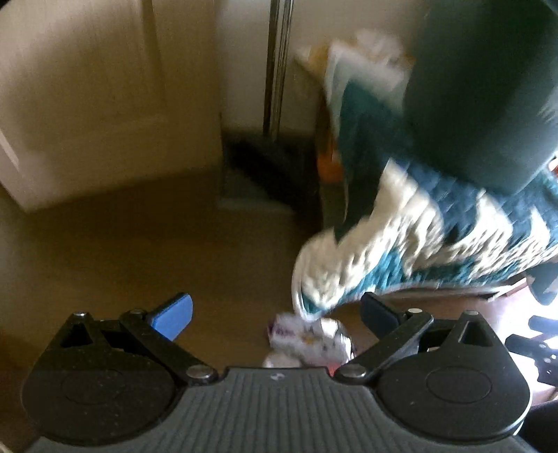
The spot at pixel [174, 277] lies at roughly 56.8 cm from the camera.
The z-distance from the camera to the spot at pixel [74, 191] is 63.2 cm.
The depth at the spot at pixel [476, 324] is 7.3 cm.
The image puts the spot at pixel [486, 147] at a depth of 20.7 cm.
